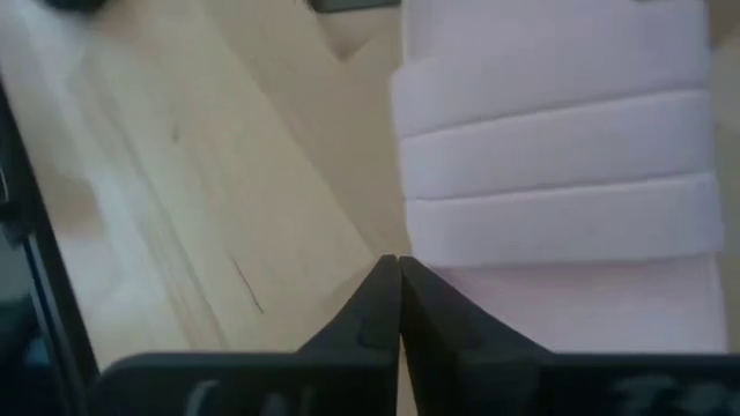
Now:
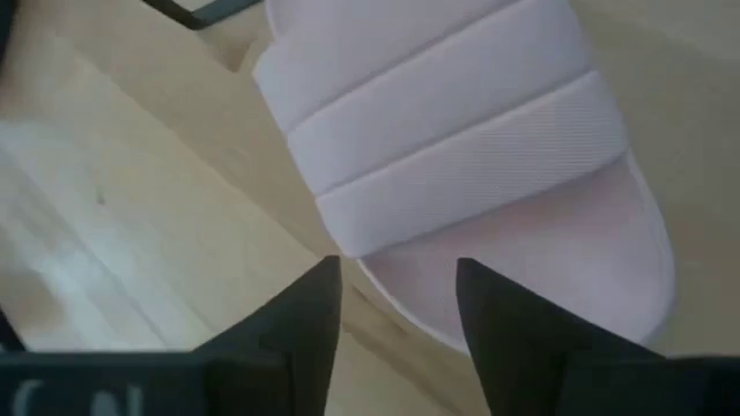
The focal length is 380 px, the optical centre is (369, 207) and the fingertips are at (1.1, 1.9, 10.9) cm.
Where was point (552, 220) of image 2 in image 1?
[613, 287]
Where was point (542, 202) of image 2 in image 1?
[610, 269]
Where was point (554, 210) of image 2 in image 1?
[618, 279]
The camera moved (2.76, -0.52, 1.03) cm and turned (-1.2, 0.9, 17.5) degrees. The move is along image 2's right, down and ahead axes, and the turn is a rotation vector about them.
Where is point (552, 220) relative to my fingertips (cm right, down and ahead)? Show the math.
Match in image 1: (613, 287)
Lens distortion: small
Without the rotation = (613, 287) rotated by (1.2, -0.9, -17.5) degrees = (616, 203)
Disparity in x = 616 - 552 = 64 px
Pixels from centre = 616 - 369 = 247 px
Depth = (focal length * move right - pixels from centre * move ahead) / disparity = (380 * 2.76 - 247 * 1.03) / 64 = (1048.8 - 254.41) / 64 = 794.39 / 64 = 12.4 cm
Right of the camera = (x - centre x) * depth / focal length = (552 - 369) * 12.4 / 380 = 6.0 cm
Down from the camera = (y - centre y) * depth / focal length = (220 - 207) * 12.4 / 380 = 0.4 cm
From the fingertips = (right, down, depth) - fingertips = (6.0, 0.4, 12.4) - (1.1, 1.9, 10.9) = (4.9, -1.5, 1.5) cm
Would the fingertips close on that exact spot? no
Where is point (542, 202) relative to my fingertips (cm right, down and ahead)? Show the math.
Match in image 1: (610, 269)
Lens distortion: small
Without the rotation = (610, 269) rotated by (1.2, -0.9, -17.5) degrees = (608, 187)
Disparity in x = 608 - 542 = 66 px
Pixels from centre = 608 - 369 = 239 px
Depth = (focal length * move right - pixels from centre * move ahead) / disparity = (380 * 2.76 - 239 * 1.03) / 66 = (1048.8 - 246.17) / 66 = 802.63 / 66 = 12.2 cm
Right of the camera = (x - centre x) * depth / focal length = (542 - 369) * 12.2 / 380 = 5.6 cm
Down from the camera = (y - centre y) * depth / focal length = (202 - 207) * 12.2 / 380 = -0.2 cm
From the fingertips = (right, down, depth) - fingertips = (5.6, -0.2, 12.2) - (1.1, 1.9, 10.9) = (4.5, -2.1, 1.3) cm
Would the fingertips close on that exact spot? no
